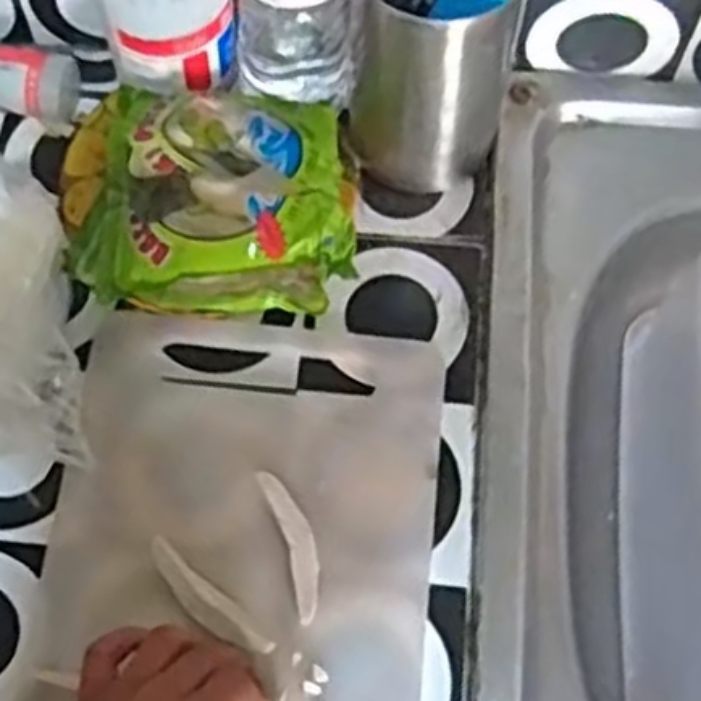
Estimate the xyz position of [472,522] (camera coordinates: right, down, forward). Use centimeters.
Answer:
(6.2, 8.9, 58.6)

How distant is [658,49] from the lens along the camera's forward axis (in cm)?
67.1

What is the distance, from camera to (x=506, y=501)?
580 mm

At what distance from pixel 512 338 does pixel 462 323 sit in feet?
0.103

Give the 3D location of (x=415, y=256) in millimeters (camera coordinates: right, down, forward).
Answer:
(38, -55, 653)

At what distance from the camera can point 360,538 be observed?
581mm

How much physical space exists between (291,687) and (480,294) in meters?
0.238

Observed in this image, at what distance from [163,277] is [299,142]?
102 millimetres

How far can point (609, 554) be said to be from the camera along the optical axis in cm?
66.7

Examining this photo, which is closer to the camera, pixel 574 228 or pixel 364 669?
pixel 364 669

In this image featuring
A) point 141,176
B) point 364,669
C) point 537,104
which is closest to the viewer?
point 364,669

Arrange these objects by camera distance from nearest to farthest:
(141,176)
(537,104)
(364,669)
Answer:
1. (364,669)
2. (141,176)
3. (537,104)

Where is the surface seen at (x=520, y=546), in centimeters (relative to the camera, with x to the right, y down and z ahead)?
(8.5, 9.8, 57.2)

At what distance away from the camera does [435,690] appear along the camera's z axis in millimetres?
556

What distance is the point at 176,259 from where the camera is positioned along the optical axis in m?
0.585

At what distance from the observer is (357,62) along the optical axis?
1.992 feet

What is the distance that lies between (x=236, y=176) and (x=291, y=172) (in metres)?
0.033

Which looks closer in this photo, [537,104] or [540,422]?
[540,422]

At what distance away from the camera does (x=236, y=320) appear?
25.13 inches

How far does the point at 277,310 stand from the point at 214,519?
0.126 metres

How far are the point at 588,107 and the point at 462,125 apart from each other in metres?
0.112

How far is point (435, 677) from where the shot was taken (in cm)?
55.9

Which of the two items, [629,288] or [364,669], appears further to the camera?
[629,288]
